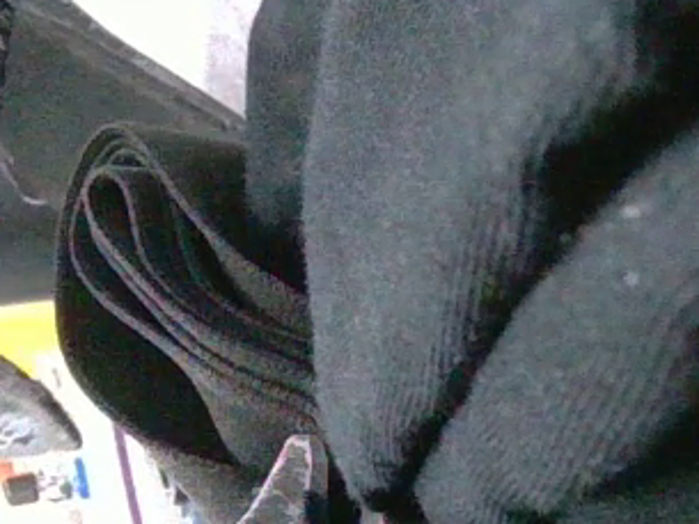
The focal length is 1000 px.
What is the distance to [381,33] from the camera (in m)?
0.10

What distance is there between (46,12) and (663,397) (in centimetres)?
17.5

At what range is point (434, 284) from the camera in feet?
0.27

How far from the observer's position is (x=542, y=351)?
0.07 meters

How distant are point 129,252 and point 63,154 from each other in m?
0.07

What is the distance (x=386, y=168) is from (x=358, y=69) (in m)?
0.01

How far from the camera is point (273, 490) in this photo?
119 mm

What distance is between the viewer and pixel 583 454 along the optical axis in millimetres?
69

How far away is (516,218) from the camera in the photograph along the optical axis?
71mm

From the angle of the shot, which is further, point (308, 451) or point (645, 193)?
point (308, 451)

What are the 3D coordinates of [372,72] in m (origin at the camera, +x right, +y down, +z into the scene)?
(0.002, -0.018, 0.098)

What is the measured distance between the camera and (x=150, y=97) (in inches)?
7.96

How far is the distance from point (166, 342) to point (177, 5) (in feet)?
0.49

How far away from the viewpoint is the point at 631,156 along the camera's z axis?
0.211 feet

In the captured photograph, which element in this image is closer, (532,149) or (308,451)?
(532,149)

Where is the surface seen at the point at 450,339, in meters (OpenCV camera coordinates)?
(0.008, 0.007, 0.082)

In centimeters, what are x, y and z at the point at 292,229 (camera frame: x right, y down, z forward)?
(-0.9, -0.5, 16.0)

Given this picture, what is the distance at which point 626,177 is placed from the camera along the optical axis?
0.07 m

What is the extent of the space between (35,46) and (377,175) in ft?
0.44

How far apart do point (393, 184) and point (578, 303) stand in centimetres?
3.0
